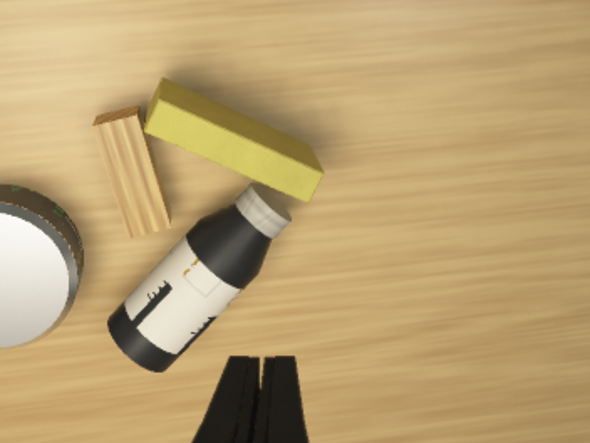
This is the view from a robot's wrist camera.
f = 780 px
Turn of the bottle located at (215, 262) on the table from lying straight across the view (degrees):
47°
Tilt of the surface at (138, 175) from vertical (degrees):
90°
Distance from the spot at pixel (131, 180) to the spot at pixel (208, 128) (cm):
6.1 centimeters
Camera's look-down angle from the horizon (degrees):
66°
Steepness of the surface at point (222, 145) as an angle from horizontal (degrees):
0°
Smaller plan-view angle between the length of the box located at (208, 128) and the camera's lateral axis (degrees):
27°
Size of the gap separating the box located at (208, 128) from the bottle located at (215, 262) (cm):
1.1 centimeters
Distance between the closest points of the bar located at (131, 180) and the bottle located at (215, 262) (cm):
0.9 centimeters
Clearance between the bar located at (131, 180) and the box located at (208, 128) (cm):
0.4 centimeters
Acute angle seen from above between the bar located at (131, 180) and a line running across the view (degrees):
77°
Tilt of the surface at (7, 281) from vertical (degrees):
90°
